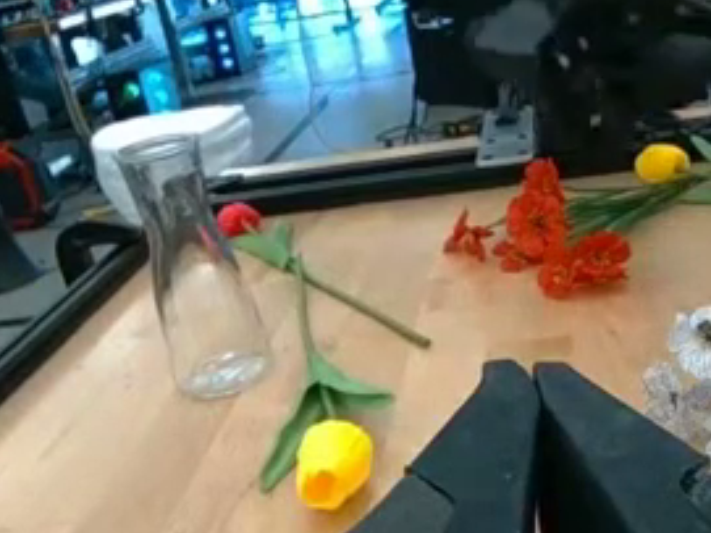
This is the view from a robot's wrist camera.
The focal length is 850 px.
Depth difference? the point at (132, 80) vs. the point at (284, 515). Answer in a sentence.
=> The point at (132, 80) sits 464 cm further back.
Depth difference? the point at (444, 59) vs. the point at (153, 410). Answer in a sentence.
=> The point at (444, 59) sits 94 cm further back.
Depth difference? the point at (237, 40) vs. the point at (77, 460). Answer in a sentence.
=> The point at (237, 40) sits 478 cm further back.
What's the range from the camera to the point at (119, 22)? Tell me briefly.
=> Roughly 498 cm from the viewpoint.
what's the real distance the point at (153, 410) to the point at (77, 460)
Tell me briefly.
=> roughly 5 cm
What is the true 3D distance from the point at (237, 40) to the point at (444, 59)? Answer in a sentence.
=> I get 402 cm.
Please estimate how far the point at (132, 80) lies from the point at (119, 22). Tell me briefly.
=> Roughly 33 cm.
